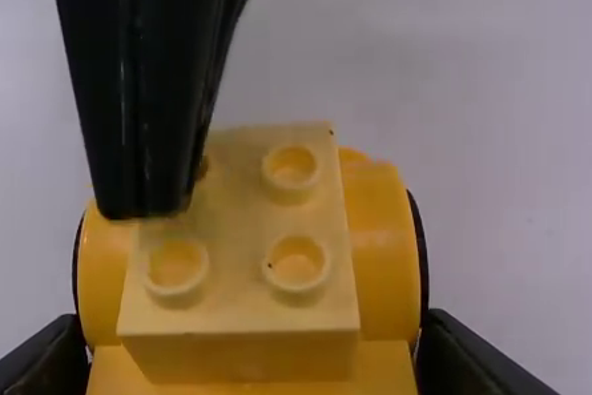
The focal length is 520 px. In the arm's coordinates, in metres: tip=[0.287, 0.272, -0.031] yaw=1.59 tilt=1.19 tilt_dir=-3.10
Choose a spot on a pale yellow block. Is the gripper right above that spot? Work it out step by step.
Pale yellow block: at (241, 291)
Where the gripper would land: (254, 342)
Offset right in the image ≈ 0.001 m
Offset up in the image ≈ -0.003 m
Image right, in the arm's axes = (cos(yaw), sin(yaw)) = (cos(1.59), sin(1.59)) = (-0.019, 1.000)
Image up, in the arm's axes = (-sin(yaw), cos(yaw)) = (-1.000, -0.019)
Move = offset right * image right + offset up * image up = 0.001 * (-0.019, 1.000) + (-0.003) * (-1.000, -0.019) = (0.003, 0.001) m
Goal = tip + move = (0.287, 0.272) + (0.003, 0.001) = (0.290, 0.273) m
Length of the move = sqrt(0.003^2 + 0.001^2) = 0.003 m
Lined up (within 0.02 m)? 0.003 < 0.02, so yes
